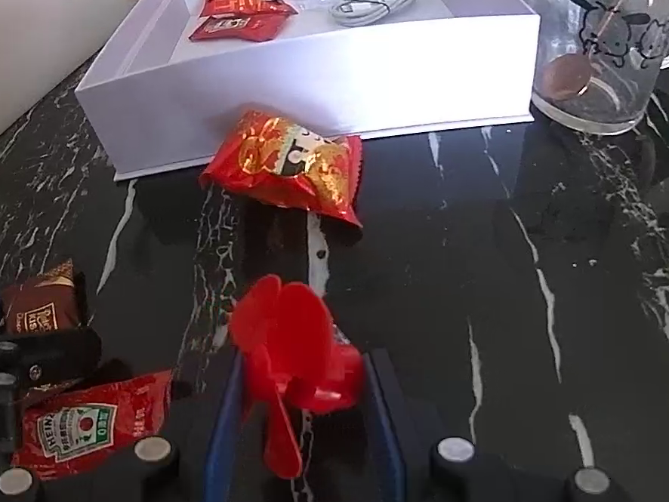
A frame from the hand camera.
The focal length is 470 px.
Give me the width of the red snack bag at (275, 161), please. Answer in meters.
0.034 meters
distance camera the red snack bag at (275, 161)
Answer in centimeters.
18.2 centimeters
